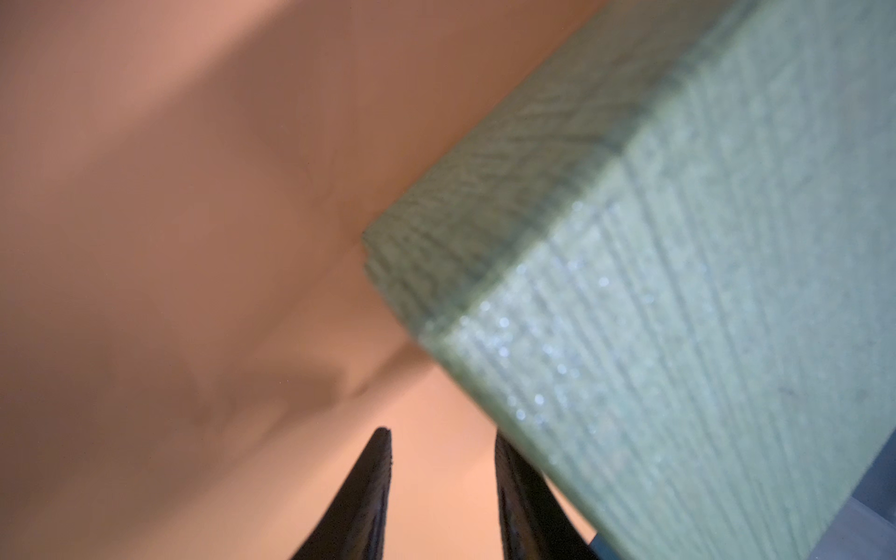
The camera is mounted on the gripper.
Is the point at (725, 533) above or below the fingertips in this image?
Below
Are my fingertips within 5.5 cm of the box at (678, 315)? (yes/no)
No
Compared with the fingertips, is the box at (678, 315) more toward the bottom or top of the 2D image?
Top
